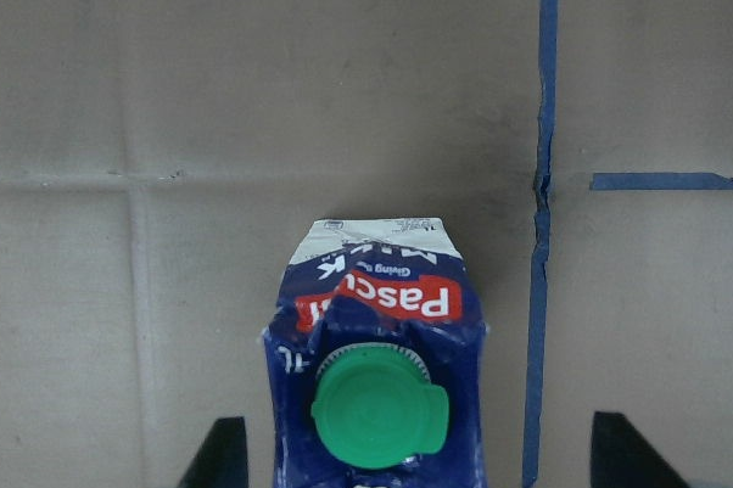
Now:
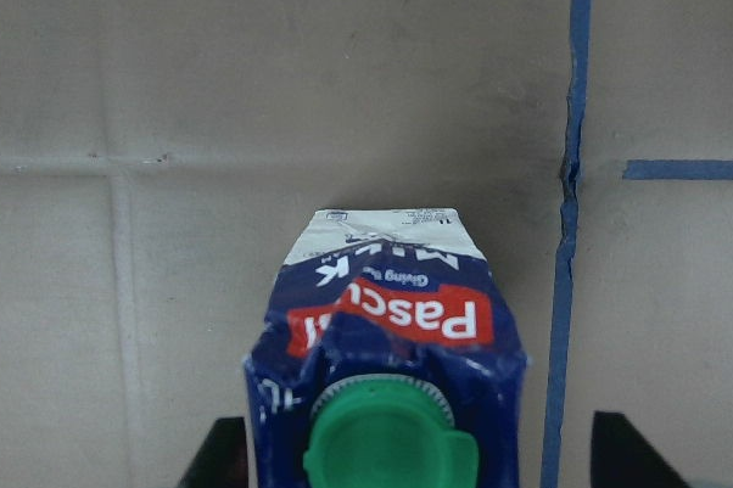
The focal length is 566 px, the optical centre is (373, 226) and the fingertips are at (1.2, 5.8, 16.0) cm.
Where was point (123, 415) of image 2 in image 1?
[138, 410]
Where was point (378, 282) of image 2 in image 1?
[369, 274]
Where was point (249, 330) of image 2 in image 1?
[254, 329]
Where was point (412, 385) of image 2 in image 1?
[396, 350]
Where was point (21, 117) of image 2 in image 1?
[48, 139]
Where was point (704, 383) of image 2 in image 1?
[668, 375]
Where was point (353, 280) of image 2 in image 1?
[349, 272]
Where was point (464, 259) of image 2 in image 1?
[442, 257]
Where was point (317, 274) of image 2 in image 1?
[318, 270]
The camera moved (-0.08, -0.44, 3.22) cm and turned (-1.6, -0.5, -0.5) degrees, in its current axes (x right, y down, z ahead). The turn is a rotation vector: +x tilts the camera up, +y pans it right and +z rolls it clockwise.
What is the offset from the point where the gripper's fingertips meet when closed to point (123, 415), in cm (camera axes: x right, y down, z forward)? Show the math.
Match in image 1: (138, 410)
Lens distortion: small
Corrected for the turn = (138, 410) rotated by (1.6, 0.5, 0.5) degrees = (144, 390)
Shift in y = 390 - 415 = -25 px
Pixels from centre = 390 - 226 = 164 px
Depth = (focal length * move down - pixels from centre * move ahead) / shift = (566 * (-0.44) - 164 * 3.22) / (-25) = (-249.04 - 528.08) / (-25) = -777.12 / (-25) = 31.1 cm
Right of the camera = (x - centre x) * depth / focal length = (123 - 373) * 31.1 / 566 = -13.7 cm
Down from the camera = (y - centre y) * depth / focal length = (415 - 226) * 31.1 / 566 = 10.4 cm
Offset = (right, down, depth) - fingertips = (-13.7, 10.4, 31.1) - (1.2, 5.8, 16.0) = (-14.9, 4.6, 15.1) cm
Between the fingers? no
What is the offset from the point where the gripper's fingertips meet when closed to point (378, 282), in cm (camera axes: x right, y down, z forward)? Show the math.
Match in image 1: (369, 274)
Lens distortion: small
Corrected for the turn = (369, 274) rotated by (1.6, 0.5, 0.5) degrees = (374, 258)
Shift in y = 258 - 282 = -24 px
Pixels from centre = 258 - 226 = 32 px
Depth = (focal length * move down - pixels from centre * move ahead) / shift = (566 * (-0.44) - 32 * 3.22) / (-24) = (-249.04 - 103.04) / (-24) = -352.08 / (-24) = 14.7 cm
Right of the camera = (x - centre x) * depth / focal length = (378 - 373) * 14.7 / 566 = 0.1 cm
Down from the camera = (y - centre y) * depth / focal length = (282 - 226) * 14.7 / 566 = 1.5 cm
Offset = (right, down, depth) - fingertips = (0.1, 1.5, 14.7) - (1.2, 5.8, 16.0) = (-1.1, -4.3, -1.3) cm
Between the fingers? no
